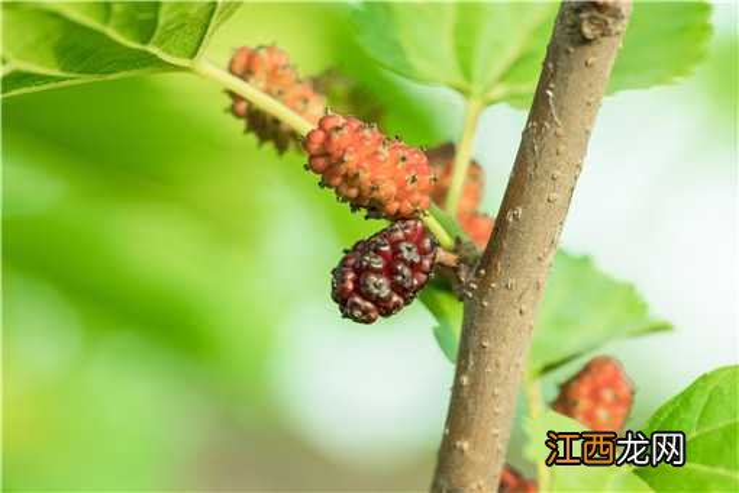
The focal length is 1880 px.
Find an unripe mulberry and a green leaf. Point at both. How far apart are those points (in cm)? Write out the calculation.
Unripe mulberry: at (370, 168), depth ≈ 28.6 cm
Green leaf: at (567, 315), depth ≈ 35.1 cm
Offset across the image ≈ 4.4 cm
Depth offset = 35.1 − 28.6 = 6.5 cm
Distance = √(offset across the image² + depth offset²) = √(4.4² + 6.5²) = 7.8 cm
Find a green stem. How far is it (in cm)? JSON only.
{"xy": [291, 121], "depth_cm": 29.0}
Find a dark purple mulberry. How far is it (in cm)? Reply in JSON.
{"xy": [384, 271], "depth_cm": 28.1}
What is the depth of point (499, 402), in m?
0.280
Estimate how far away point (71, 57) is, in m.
0.271
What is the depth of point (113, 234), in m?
0.445
